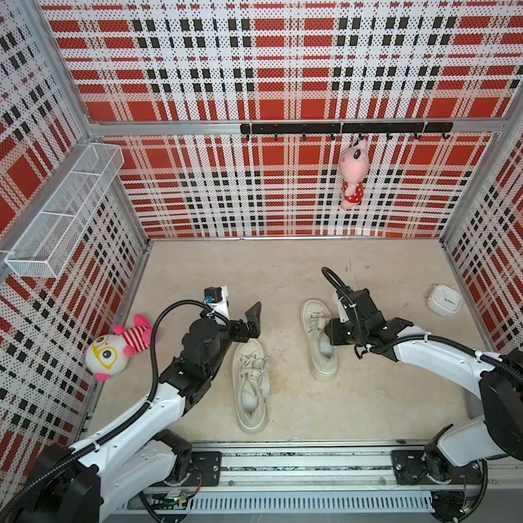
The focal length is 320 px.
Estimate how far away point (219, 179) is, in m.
1.082
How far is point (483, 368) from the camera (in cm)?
47.5
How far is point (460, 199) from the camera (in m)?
1.134
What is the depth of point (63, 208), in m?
0.779
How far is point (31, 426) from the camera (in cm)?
71.9
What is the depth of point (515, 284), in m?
0.915
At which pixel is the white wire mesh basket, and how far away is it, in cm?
(43, 251), 69.6 cm
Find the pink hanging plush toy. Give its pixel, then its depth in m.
(354, 164), 0.927 m
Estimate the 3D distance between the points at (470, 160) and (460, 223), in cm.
24.1
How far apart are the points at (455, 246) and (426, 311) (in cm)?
35.8
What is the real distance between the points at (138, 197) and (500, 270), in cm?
121.2
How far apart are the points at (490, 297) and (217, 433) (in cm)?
91.9
